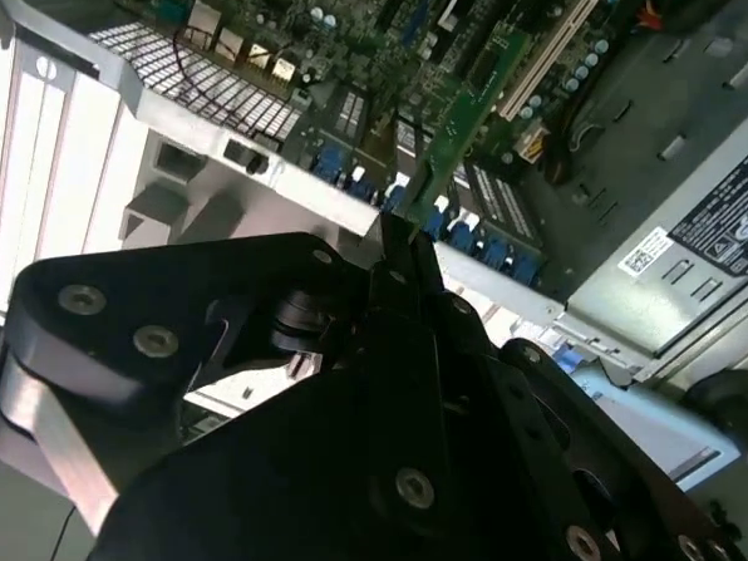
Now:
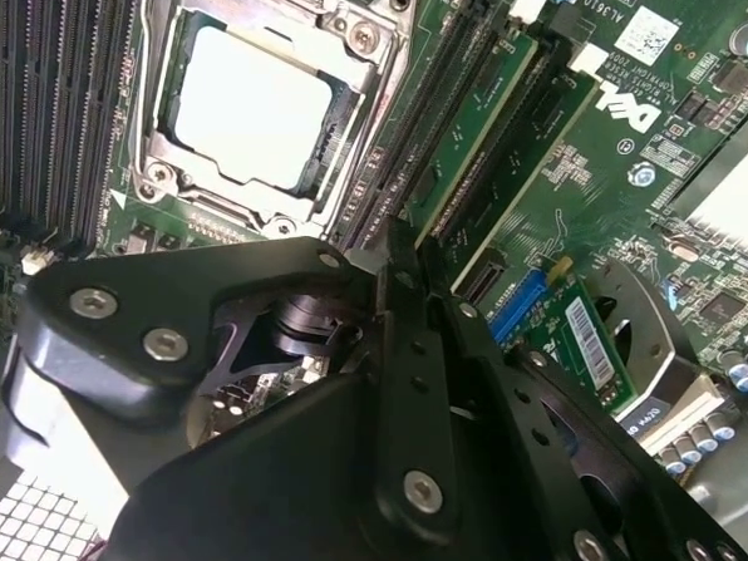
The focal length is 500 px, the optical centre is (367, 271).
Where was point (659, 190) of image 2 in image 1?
out of view
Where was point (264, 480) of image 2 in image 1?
on the gripper
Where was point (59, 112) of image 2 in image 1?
out of view
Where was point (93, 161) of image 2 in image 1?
out of view
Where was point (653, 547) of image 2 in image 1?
on the gripper
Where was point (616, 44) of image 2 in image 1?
out of view
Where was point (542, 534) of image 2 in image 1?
on the gripper
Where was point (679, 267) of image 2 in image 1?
out of view
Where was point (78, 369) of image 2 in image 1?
moved
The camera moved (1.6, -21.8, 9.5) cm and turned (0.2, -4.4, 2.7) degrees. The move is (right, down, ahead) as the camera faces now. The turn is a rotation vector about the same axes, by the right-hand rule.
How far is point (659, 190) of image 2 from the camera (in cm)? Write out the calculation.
In image 1: out of view, so can't triangulate
Estimated depth ≈ 16.1 cm
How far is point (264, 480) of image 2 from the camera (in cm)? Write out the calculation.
In image 1: it moves with the camera, so can't triangulate
Estimated depth ≈ 6.5 cm
